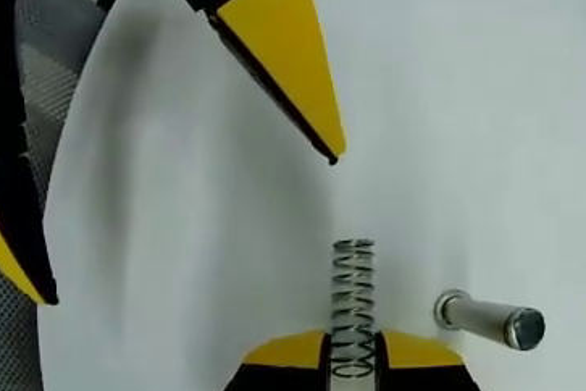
Operator: From the camera's view, the space between the metal pin at (489, 320) and the spring at (354, 296) lies on which side of the spring at (354, 296), right or left?
A: right B: left
Robot: A: right
Operator: After a 90-degree counterclockwise rotation of the image, is the metal pin at (489, 320) positioned above or below the spring at (354, 296)?
A: below B: above
Robot: B: above
